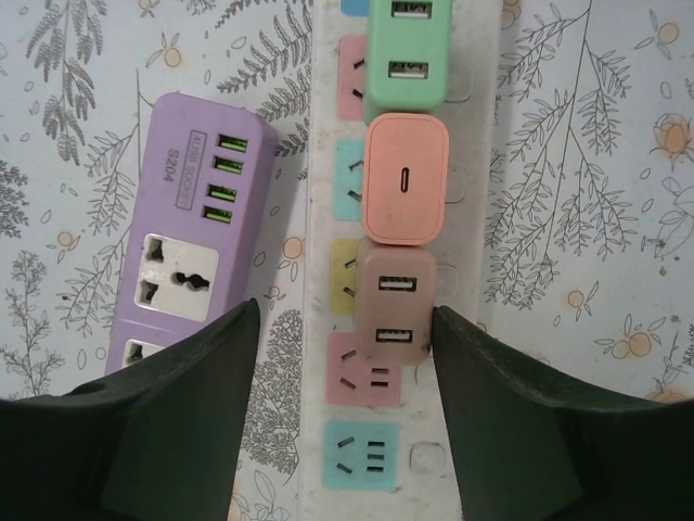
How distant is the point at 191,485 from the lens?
0.287 feet

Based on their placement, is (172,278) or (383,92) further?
(172,278)

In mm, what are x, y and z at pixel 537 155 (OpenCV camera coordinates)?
(92, -51, 208)

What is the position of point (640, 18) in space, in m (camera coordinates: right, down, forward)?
(0.137, -0.113, 0.199)

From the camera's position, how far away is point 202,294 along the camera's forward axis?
0.621 ft

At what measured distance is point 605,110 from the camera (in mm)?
205

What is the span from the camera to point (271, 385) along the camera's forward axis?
226mm

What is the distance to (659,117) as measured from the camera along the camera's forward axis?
0.20 meters

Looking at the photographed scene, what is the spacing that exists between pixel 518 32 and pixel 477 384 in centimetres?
18.1

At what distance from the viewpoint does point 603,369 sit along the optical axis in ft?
0.73

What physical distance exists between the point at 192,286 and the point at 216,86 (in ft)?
0.32

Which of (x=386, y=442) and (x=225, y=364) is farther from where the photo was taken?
(x=386, y=442)

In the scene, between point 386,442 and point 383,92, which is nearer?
point 383,92

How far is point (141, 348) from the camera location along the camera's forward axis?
194 millimetres

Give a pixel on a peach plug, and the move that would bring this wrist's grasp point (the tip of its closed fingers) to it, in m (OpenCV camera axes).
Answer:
[406, 180], offset (0.021, -0.045, -0.008)

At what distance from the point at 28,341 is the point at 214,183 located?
143 mm

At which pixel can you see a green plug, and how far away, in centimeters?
(406, 55), 13.2 centimeters

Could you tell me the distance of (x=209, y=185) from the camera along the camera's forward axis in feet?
0.61

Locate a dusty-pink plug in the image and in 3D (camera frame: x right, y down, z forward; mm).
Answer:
(395, 310), at (15, 18, 143)

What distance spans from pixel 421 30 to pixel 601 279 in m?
0.16
